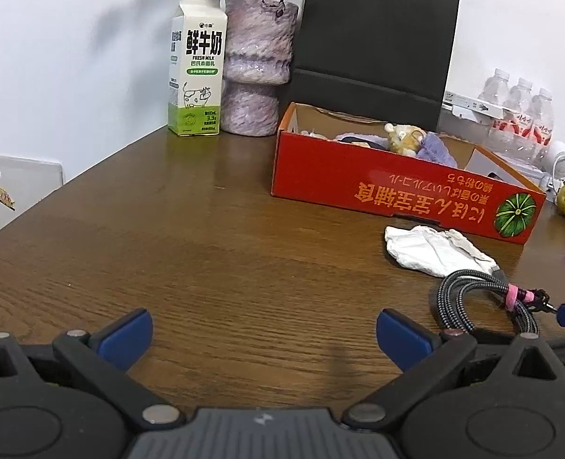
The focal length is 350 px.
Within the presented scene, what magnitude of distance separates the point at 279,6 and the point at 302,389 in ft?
1.729

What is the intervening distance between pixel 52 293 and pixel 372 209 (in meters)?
0.304

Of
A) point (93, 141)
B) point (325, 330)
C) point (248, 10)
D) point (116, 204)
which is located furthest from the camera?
point (93, 141)

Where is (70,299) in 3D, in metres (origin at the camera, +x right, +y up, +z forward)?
(-0.133, -0.045, 0.190)

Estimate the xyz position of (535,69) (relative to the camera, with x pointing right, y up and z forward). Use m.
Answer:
(0.545, 0.336, 0.548)

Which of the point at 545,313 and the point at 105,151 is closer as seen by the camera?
the point at 545,313

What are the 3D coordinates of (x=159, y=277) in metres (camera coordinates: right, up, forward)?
(-0.083, -0.033, 0.227)

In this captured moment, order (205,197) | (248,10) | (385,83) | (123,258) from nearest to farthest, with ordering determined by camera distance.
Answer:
(123,258) < (205,197) < (248,10) < (385,83)

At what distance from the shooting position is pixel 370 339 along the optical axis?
0.205 meters

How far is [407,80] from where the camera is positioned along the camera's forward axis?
510 mm

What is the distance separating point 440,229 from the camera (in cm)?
36.1

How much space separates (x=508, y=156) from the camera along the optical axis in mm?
565

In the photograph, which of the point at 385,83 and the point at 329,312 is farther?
the point at 385,83

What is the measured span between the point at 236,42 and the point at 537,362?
55.9 centimetres

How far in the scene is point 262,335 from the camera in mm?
196

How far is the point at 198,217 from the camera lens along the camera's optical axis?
0.310m

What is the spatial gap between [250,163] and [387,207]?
0.192 m

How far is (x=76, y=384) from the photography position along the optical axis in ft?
0.244

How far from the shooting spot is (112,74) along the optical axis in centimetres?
65.3

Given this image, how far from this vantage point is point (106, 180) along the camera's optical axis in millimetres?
351

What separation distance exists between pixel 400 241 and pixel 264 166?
0.220 meters

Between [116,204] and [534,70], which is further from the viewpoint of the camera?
[534,70]

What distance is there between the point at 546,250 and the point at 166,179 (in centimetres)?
48.5
